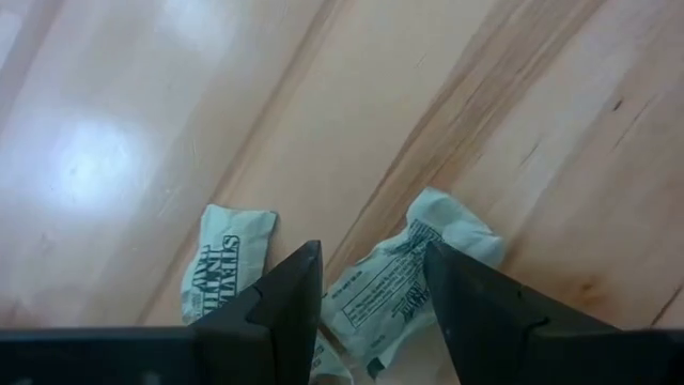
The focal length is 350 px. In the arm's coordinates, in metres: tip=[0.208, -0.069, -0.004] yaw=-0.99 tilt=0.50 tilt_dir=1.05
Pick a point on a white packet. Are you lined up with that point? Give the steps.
White packet: pixel (376, 308)
Spot straight below the gripper: (377, 255)
Offset right in the picture ≈ -0.001 m
Offset up in the picture ≈ -0.016 m
Picture right, in the arm's axes = (cos(yaw), sin(yaw)) = (cos(-0.99), sin(-0.99)) = (0.549, -0.836)
Picture up, in the arm's axes = (-sin(yaw), cos(yaw)) = (0.836, 0.549)
Move = offset right × picture right + offset up × picture up = -0.001 × (0.549, -0.836) + (-0.016) × (0.836, 0.549) = (-0.014, -0.008) m
New position = tip + move = (0.208, -0.069) + (-0.014, -0.008) = (0.194, -0.077) m
Length of the move = √((-0.014)² + (-0.008)²) = 0.016 m
Lined up (within 0.02 m)? 0.016 < 0.02, so yes
